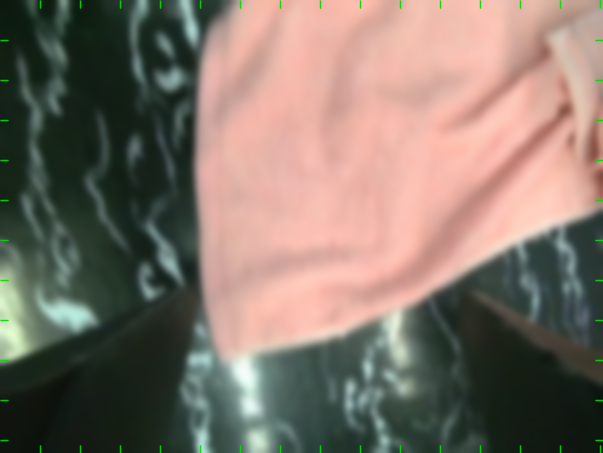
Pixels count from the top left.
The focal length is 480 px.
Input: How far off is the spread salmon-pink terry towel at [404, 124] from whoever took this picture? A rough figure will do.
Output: 0.35 m
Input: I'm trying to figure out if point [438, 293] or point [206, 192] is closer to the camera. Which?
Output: point [206, 192]
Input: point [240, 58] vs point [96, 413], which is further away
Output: point [240, 58]
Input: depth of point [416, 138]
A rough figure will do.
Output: 0.36 m
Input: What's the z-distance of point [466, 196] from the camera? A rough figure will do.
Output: 0.37 m
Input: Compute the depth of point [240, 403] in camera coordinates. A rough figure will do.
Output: 0.31 m
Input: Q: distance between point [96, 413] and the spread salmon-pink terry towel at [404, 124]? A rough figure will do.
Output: 0.31 m
